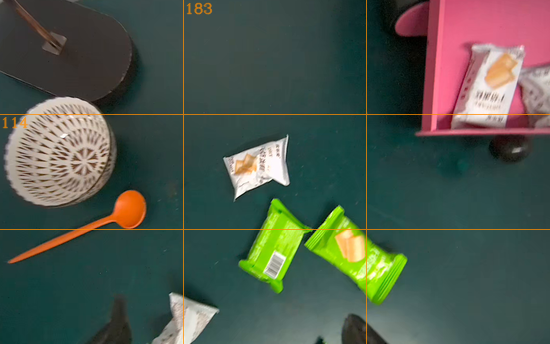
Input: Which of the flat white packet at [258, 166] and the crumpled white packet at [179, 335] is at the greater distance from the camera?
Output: flat white packet
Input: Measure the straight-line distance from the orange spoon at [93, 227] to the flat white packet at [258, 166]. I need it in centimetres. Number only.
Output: 20.1
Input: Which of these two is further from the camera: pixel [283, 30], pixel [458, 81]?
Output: pixel [283, 30]
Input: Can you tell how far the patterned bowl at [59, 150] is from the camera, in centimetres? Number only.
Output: 26.9
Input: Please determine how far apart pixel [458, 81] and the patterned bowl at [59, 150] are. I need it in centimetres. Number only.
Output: 43.2
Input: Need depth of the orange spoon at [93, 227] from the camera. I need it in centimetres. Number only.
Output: 27.5
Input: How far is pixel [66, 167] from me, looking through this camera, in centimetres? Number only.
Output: 26.8
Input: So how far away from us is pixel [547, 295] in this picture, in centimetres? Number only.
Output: 31.4
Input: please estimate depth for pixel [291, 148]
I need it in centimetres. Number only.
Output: 32.7
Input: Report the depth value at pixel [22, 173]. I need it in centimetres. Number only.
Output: 23.9
